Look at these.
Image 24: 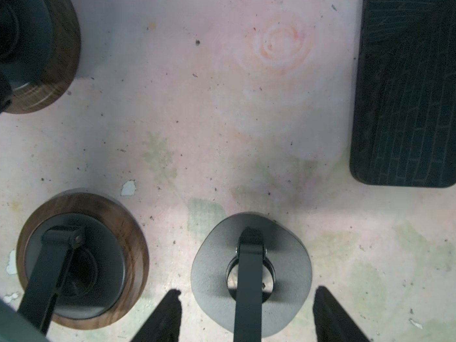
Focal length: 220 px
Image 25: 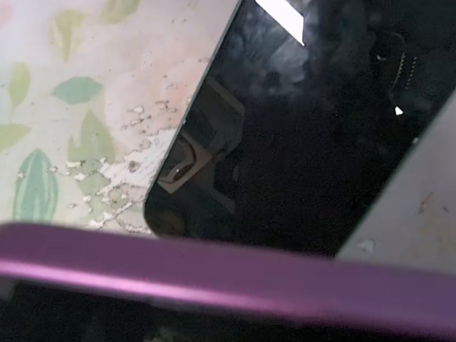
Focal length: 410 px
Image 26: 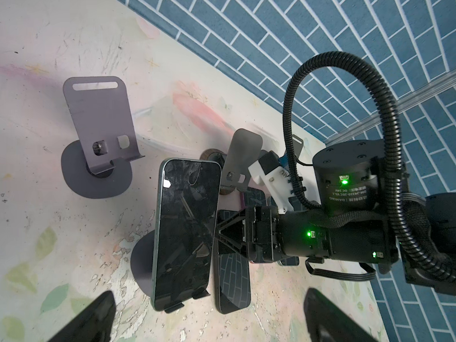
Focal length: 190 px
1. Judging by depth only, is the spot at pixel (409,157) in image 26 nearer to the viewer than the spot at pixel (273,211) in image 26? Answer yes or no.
no
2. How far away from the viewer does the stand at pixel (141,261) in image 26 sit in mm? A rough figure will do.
235
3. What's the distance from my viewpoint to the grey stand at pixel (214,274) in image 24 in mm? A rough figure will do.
158
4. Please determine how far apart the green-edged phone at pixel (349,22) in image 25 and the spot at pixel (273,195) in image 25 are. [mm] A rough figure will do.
58
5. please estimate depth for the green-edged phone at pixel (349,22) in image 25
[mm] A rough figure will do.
125
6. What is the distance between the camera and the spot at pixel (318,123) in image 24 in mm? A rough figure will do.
147
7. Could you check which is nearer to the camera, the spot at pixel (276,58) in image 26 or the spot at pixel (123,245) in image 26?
spot at pixel (123,245) in image 26
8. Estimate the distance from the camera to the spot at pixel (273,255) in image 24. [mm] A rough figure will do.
150
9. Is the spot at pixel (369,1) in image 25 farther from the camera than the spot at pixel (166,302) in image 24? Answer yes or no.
yes
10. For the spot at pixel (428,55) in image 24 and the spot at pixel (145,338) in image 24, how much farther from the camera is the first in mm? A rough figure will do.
62
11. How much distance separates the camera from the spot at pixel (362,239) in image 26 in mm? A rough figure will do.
193
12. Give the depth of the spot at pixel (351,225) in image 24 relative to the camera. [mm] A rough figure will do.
149
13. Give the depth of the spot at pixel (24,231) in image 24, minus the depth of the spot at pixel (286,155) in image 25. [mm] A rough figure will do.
24
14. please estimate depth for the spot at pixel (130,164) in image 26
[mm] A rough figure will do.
279
